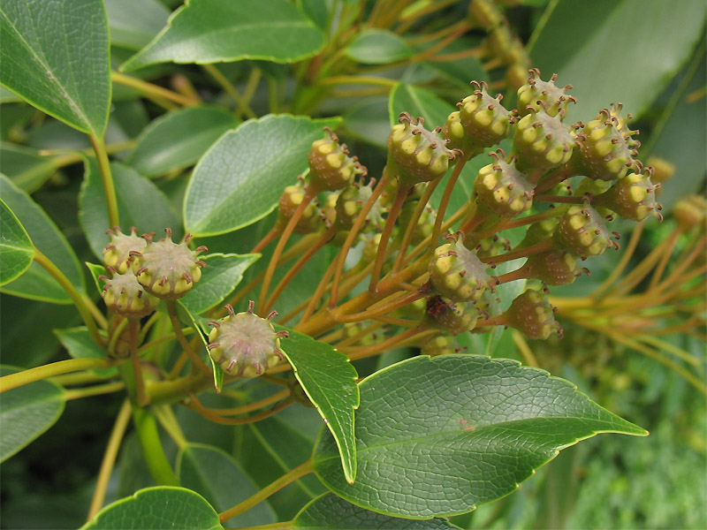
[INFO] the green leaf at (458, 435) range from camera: 131 mm
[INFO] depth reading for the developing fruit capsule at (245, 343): 124 mm
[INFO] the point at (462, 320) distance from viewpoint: 132 mm
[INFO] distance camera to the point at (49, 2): 151 mm
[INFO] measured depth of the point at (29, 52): 149 mm
